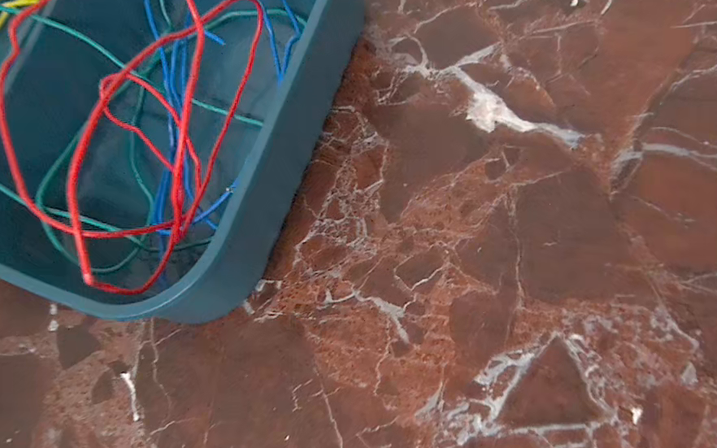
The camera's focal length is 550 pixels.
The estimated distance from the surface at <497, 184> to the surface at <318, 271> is 4 inches.
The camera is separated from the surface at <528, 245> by 11 inches.
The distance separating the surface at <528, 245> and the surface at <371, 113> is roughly 5 inches.
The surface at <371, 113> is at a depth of 13 inches.
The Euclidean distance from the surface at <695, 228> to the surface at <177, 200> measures 10 inches.
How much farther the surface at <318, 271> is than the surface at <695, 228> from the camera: 2 inches.
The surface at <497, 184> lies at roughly 11 inches from the camera.
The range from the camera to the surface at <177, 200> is 12 inches.
